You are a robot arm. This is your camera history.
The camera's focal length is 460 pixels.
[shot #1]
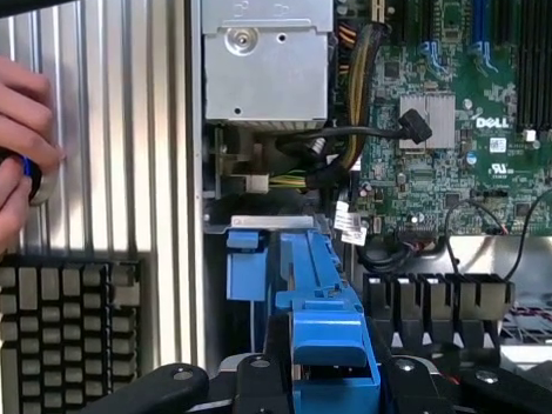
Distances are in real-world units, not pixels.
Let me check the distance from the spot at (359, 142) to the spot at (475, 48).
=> 0.139 meters.
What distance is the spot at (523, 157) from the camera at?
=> 0.375 meters.
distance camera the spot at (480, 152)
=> 0.377 meters.
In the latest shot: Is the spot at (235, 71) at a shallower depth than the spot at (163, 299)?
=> Yes.
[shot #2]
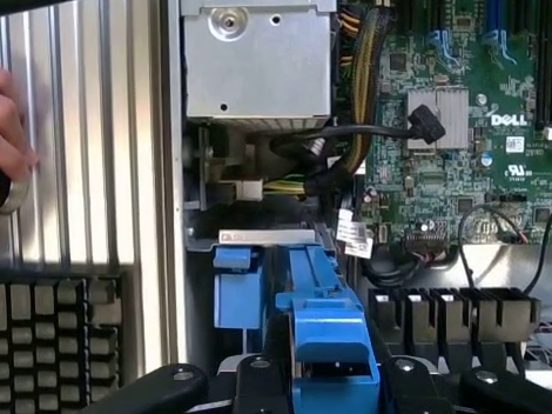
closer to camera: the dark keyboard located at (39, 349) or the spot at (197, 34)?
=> The spot at (197, 34).
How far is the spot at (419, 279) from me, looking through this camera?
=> 0.361 meters.
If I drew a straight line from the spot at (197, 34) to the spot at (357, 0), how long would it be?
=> 0.181 meters.
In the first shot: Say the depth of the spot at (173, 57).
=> 0.400 meters.
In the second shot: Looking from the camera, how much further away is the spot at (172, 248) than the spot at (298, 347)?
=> 0.262 meters.
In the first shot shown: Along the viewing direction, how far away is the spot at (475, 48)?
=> 0.357 meters.
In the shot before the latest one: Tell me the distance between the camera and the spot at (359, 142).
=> 0.306 meters.
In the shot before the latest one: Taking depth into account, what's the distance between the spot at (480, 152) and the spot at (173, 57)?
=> 0.273 meters.
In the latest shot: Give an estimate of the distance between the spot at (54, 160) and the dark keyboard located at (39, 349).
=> 0.149 meters.
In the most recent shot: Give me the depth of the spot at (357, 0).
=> 0.331 meters.
